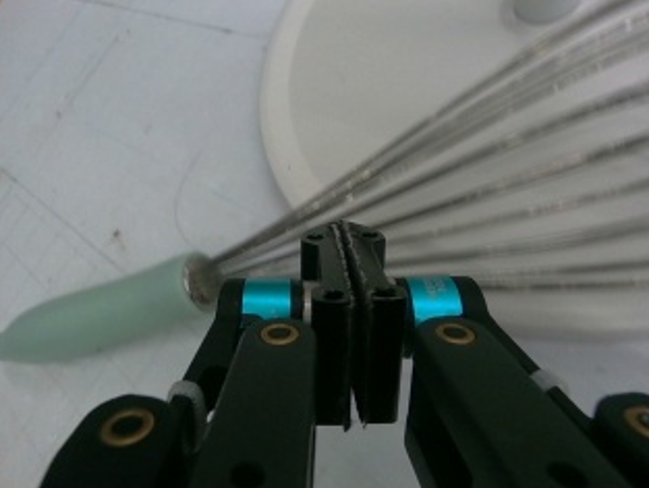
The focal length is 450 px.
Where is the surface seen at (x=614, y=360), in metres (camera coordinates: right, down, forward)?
(0.072, 0.029, 0.116)

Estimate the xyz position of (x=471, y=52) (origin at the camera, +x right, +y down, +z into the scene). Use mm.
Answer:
(48, -63, 152)

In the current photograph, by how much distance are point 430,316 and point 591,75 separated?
99 millimetres

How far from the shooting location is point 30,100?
0.283 metres

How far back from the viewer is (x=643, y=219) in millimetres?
115

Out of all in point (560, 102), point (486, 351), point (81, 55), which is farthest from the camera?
point (81, 55)

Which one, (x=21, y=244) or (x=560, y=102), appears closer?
(x=560, y=102)

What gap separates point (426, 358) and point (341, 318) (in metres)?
0.016

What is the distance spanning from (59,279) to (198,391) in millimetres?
177

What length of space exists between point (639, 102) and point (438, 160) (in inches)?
2.08

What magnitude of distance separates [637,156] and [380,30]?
3.80 inches

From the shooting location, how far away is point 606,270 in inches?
4.48

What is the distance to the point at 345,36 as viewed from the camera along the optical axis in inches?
6.96

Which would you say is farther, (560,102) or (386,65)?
(386,65)

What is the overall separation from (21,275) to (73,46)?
6.35 inches

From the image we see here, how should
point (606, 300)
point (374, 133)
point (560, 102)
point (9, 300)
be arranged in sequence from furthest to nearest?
point (9, 300)
point (374, 133)
point (560, 102)
point (606, 300)

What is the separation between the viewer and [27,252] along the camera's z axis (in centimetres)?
22.4

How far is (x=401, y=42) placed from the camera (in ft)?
0.541

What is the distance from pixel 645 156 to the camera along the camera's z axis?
0.120m

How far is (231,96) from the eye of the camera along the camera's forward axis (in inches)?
8.12

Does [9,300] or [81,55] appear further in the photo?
[81,55]

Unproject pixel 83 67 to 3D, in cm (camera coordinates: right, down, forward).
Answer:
(-15.1, -11.0, 27.0)

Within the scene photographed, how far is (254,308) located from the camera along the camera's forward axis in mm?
83
